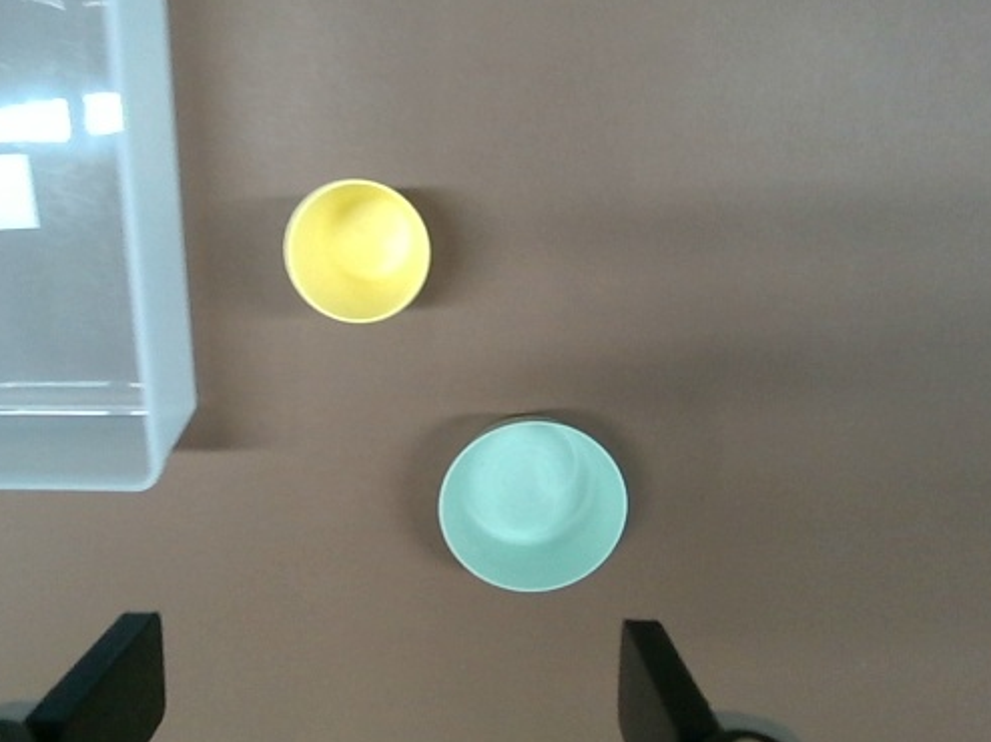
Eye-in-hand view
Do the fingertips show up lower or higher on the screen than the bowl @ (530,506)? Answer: Lower.
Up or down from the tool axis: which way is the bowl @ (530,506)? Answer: Down.
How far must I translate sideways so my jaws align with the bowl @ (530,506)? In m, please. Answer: 0.072 m to the right.
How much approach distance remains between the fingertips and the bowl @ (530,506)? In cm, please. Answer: ~37.5 cm.
